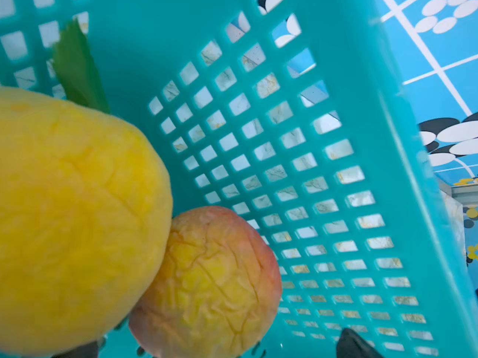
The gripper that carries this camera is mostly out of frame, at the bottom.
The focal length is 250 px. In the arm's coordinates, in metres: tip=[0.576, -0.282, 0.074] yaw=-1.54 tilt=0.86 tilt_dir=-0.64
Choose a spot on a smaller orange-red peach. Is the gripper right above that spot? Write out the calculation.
Smaller orange-red peach: at (207, 289)
Going straight down, the gripper lands at: (212, 341)
Gap right in the picture ≈ -0.007 m
Gap up in the picture ≈ 0.019 m
Picture right, in the arm's axes = (cos(yaw), sin(yaw)) = (cos(-1.54), sin(-1.54)) = (0.031, -1.000)
Picture up, in the arm's axes = (-sin(yaw), cos(yaw)) = (1.000, 0.031)
Move = gap right × picture right + gap up × picture up = -0.007 × (0.031, -1.000) + 0.019 × (1.000, 0.031) = (0.019, 0.008) m
Goal = tip + move = (0.576, -0.282) + (0.019, 0.008) = (0.595, -0.274) m
Length of the move = √(0.019² + 0.008²) = 0.021 m
Lined up (within 0.02 m)? 0.021 ≥ 0.02, so no
